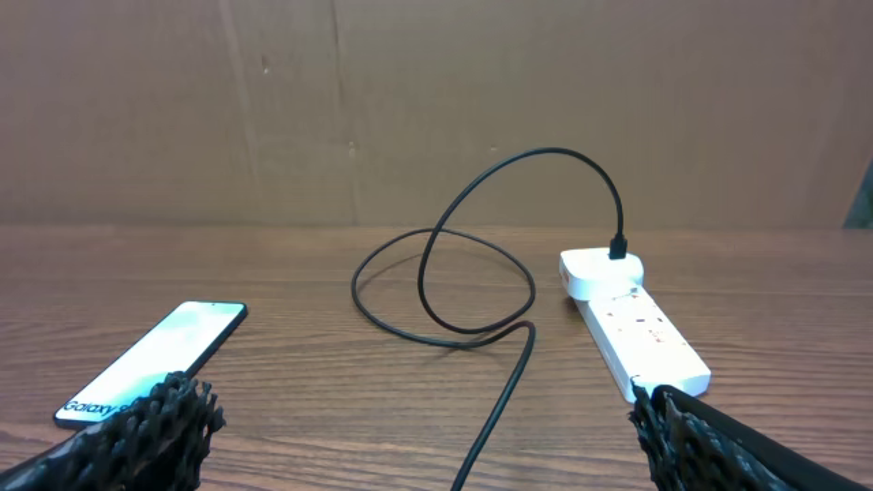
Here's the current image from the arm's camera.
[request] The phone seen at (180, 343) - right of the hand or not?
[reply] no
[request] How much approach distance remains between the fingertips and the phone seen at (180, 343)?
[reply] 25.0 cm
